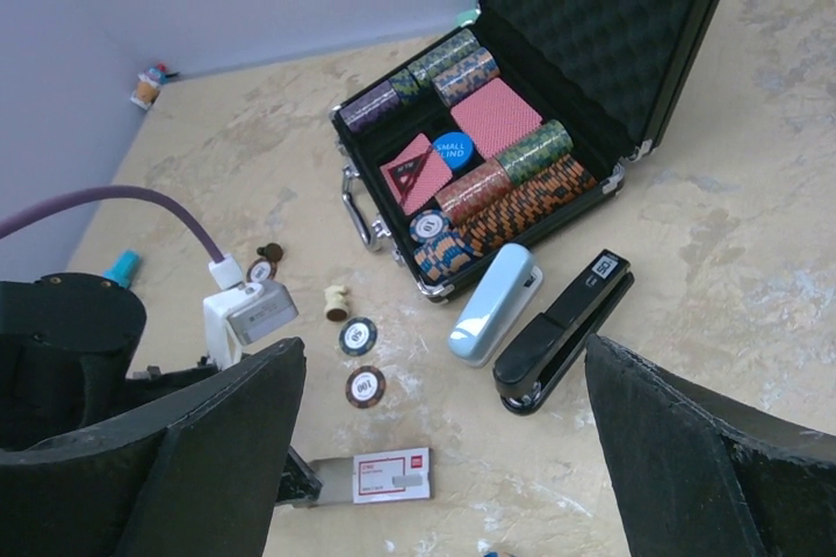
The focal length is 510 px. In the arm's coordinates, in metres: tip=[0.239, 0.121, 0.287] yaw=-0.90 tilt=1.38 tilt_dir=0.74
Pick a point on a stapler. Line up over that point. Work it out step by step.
Stapler: at (540, 354)
Where the gripper would land: (570, 507)
Error right in the image ~ 0.000 m
Error up in the image ~ 0.095 m
Image right, in the arm's axes = (cos(yaw), sin(yaw)) = (cos(-0.90), sin(-0.90)) = (0.622, -0.783)
Image up, in the arm's axes = (-sin(yaw), cos(yaw)) = (0.783, 0.622)
Move = error right * image right + error up * image up = 0.000 * (0.622, -0.783) + 0.095 * (0.783, 0.622) = (0.074, 0.059) m
Goal = tip + move = (0.239, 0.121) + (0.074, 0.059) = (0.313, 0.180) m
Distance to move = sqrt(0.074**2 + 0.059**2) = 0.095 m
Lined up before the move (within 0.02 m)? 0.095 >= 0.02, so no
